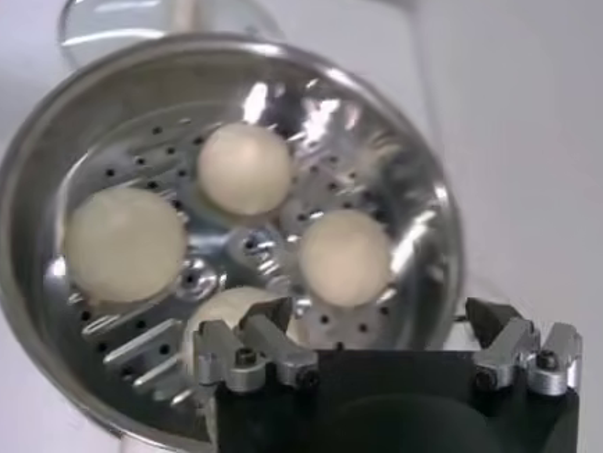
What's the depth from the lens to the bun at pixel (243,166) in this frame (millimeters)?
347 millimeters
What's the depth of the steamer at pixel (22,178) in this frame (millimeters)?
268 millimeters
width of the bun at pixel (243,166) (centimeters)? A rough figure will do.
7 centimeters
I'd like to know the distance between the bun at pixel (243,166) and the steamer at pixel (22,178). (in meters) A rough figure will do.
0.14 meters
